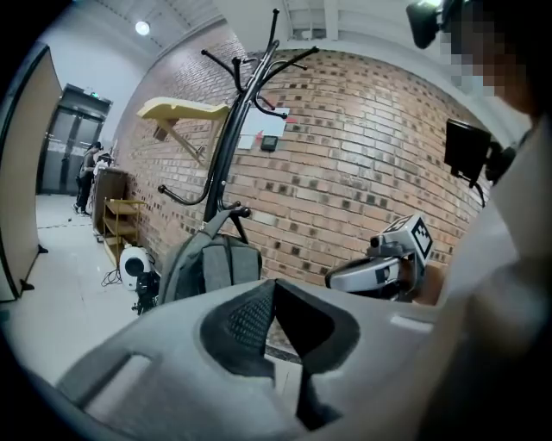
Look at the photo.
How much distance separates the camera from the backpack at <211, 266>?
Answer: roughly 21.5 cm
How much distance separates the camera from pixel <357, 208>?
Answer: roughly 58.3 cm
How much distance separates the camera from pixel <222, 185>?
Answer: roughly 30.6 cm
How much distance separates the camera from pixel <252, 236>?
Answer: roughly 72.6 cm
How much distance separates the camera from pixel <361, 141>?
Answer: roughly 56.0 cm
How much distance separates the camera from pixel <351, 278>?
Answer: roughly 14.1 cm
